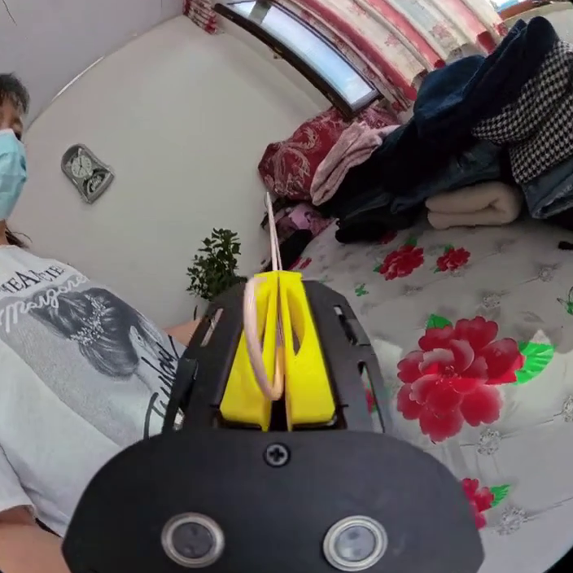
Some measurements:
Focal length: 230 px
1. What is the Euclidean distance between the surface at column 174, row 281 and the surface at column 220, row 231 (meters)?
0.657
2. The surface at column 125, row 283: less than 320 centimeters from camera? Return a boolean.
true
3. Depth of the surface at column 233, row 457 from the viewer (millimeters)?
44
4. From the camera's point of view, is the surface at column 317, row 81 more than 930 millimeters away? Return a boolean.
true
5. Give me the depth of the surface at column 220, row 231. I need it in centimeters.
129.4
